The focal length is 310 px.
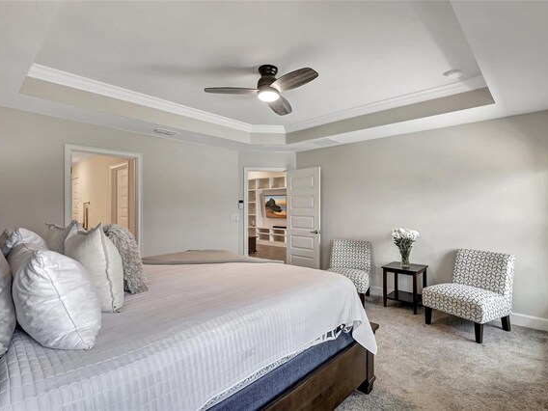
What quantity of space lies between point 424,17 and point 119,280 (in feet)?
7.85

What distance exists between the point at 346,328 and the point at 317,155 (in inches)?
140

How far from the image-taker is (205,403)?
125 cm

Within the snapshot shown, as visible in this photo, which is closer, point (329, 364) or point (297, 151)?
point (329, 364)

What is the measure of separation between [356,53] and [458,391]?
8.59 ft

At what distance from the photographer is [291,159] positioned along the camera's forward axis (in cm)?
552

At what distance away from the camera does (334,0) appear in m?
1.86

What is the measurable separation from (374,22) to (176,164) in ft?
10.8

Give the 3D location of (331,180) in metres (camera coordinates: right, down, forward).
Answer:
(0.93, -0.40, 5.02)

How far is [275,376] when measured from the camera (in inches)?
61.0

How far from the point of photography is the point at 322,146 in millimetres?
4964

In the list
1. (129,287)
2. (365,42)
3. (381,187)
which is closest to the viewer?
(129,287)

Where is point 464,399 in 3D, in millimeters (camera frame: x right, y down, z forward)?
(1276, 1301, 2056)

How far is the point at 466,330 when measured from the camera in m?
3.14

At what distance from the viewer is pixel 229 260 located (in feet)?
8.97

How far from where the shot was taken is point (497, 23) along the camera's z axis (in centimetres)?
163

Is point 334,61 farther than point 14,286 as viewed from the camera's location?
Yes

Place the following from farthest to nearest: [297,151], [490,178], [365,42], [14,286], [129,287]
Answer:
1. [297,151]
2. [490,178]
3. [365,42]
4. [129,287]
5. [14,286]

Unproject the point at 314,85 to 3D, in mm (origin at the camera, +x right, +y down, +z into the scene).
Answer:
(409, -1220, 3165)

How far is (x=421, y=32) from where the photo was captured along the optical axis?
7.12 feet

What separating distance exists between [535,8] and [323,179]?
3.72 meters

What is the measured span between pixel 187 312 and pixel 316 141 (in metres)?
3.59

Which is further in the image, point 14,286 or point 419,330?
point 419,330
